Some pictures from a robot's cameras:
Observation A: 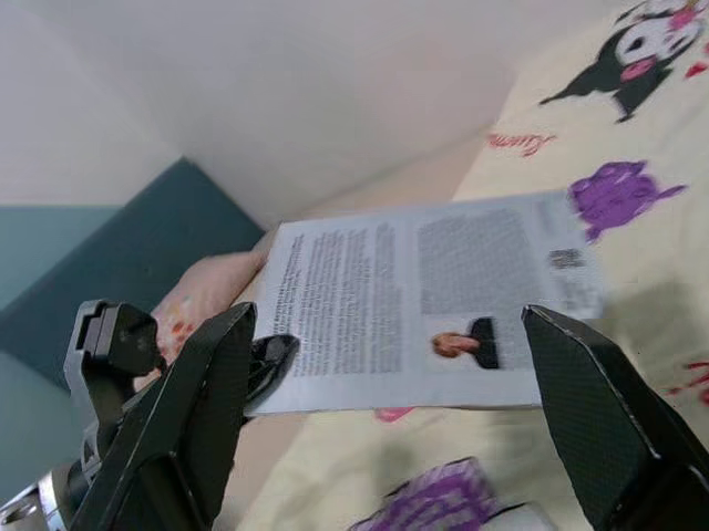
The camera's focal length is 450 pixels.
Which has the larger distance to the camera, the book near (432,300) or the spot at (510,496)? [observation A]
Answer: My answer is the spot at (510,496).
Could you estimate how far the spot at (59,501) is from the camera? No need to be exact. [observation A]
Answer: The depth is 21 cm.
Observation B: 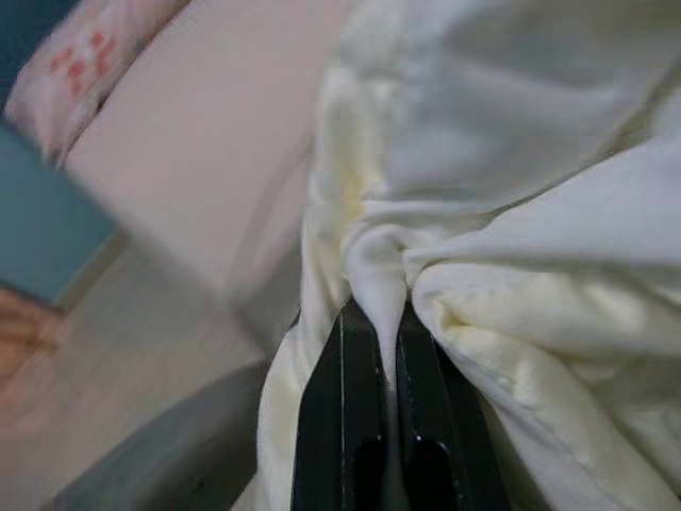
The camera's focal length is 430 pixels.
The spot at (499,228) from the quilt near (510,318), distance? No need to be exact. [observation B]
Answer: Straight line: 2 cm.
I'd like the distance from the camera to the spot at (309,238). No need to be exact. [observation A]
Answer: The spot at (309,238) sits about 28 cm away.
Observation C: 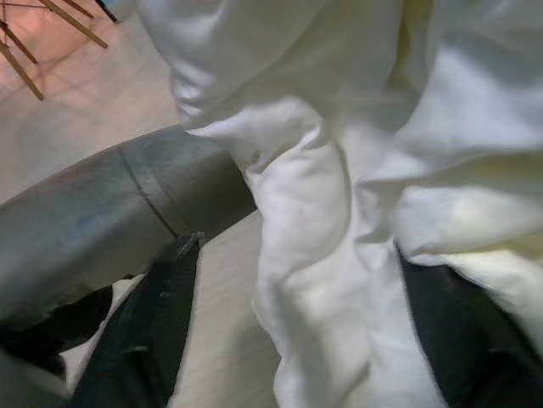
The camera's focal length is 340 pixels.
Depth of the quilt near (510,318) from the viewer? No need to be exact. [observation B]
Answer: 7 cm from the camera.
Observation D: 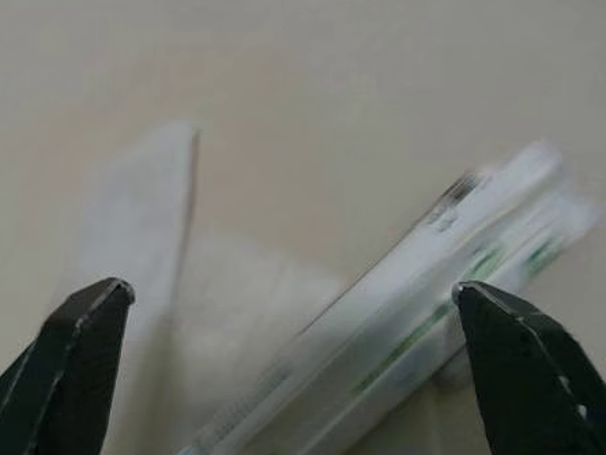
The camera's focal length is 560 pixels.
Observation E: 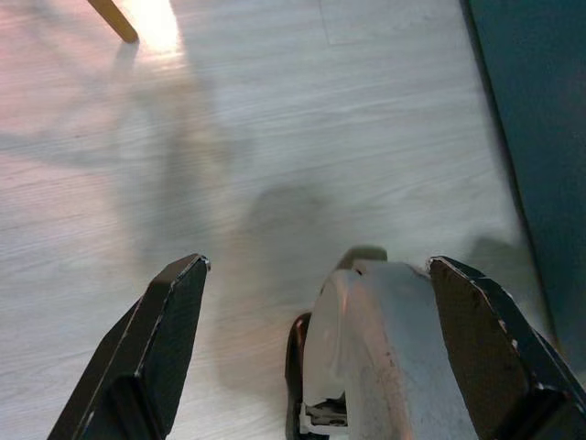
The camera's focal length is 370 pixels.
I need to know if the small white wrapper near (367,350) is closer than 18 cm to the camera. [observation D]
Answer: yes
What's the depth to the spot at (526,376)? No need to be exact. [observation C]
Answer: Approximately 6 cm.
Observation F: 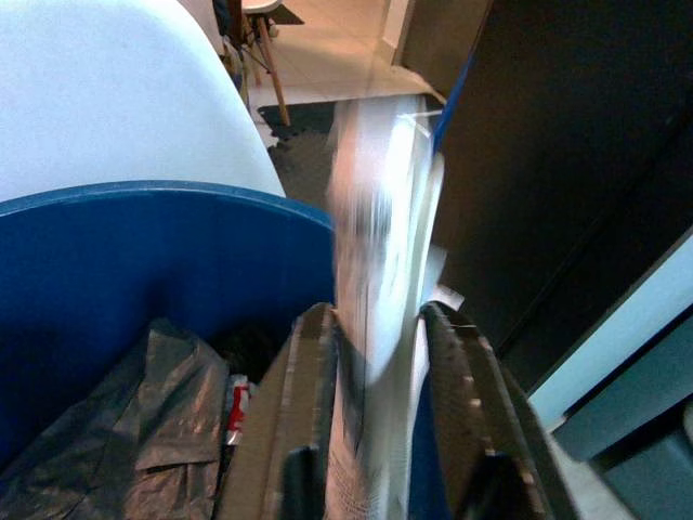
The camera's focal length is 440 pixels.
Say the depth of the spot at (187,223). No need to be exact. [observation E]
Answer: I'd estimate 55 cm.
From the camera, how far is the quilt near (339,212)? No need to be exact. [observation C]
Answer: 12 cm or so.
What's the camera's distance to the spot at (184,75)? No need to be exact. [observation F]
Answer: Depth: 28 cm.
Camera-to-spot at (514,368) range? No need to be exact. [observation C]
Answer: It's about 6 cm away.
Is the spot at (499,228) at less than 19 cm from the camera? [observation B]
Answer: yes
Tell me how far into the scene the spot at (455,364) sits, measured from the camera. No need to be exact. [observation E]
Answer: Looks like 10 cm.
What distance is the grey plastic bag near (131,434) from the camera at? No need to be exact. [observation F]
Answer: Depth: 26 cm.
